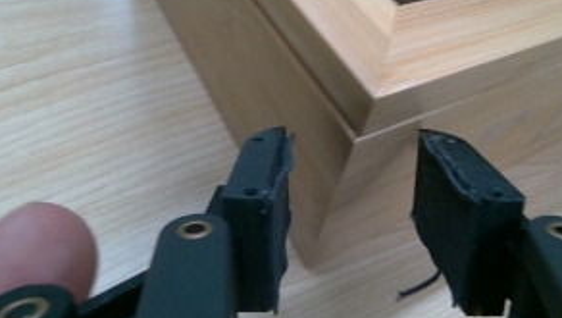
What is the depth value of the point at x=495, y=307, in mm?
Depth: 75 millimeters.

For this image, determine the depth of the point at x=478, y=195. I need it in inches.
2.8 inches or so.

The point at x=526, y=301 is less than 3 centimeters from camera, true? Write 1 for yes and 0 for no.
0

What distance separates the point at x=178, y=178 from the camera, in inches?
Roughly 6.7 inches.

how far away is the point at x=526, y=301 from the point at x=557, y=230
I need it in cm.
Close to 1.3 centimeters.

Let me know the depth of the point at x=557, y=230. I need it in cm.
About 6.6 centimeters from the camera.

